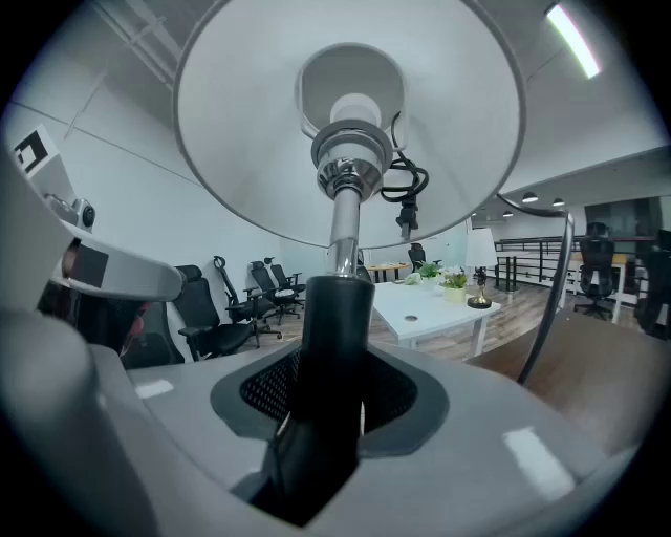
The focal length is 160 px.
### what is distance of the spot at pixel (234, 132) to the camera
(A) 42 millimetres
(B) 102 millimetres
(C) 65 millimetres
(B)

### Tell me the distance from the camera to the spot at pixel (254, 172).
(A) 60 millimetres
(B) 129 millimetres
(B)

### Which sits further from the lens, the spot at pixel (423, 326) or the spot at pixel (331, 148)?
(A) the spot at pixel (331, 148)
(B) the spot at pixel (423, 326)
(B)

### what depth is the spot at pixel (226, 156) at
(A) 356 millimetres
(B) 198 millimetres
(C) 110 millimetres
(D) 640 millimetres
(C)

